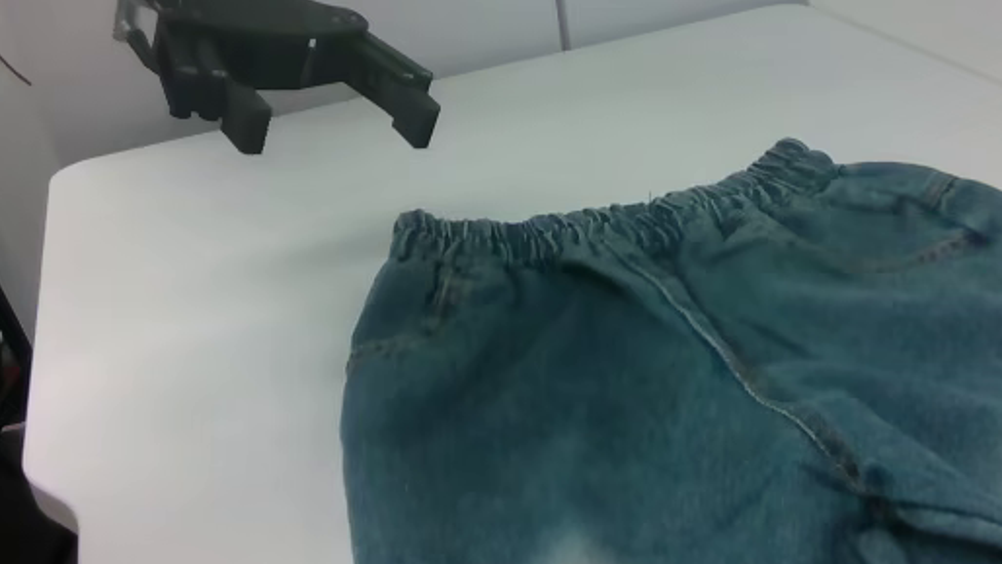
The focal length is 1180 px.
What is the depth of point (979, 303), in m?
0.514
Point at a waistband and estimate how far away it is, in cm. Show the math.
Pixel: (788, 168)
Endpoints: (395, 258), (837, 172)
Apparent size = √((837 − 395)² + (258 − 172)²) = 450 px
True size ≈ 24.0 cm
Depth = focal length × true size / apparent size = 1180 × 24.0 / 450 = 62.9 cm
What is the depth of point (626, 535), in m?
0.416
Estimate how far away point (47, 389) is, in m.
0.584
